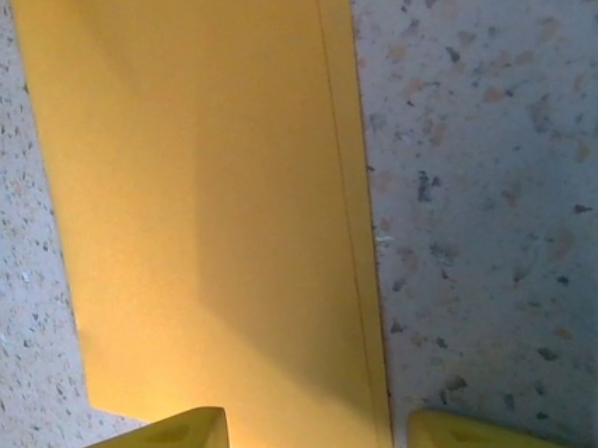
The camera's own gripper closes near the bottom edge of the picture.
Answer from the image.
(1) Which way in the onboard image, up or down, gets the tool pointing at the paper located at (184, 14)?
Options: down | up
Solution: up
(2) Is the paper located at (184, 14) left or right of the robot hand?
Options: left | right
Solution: left
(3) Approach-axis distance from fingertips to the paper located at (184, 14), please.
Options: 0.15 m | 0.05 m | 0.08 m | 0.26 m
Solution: 0.05 m
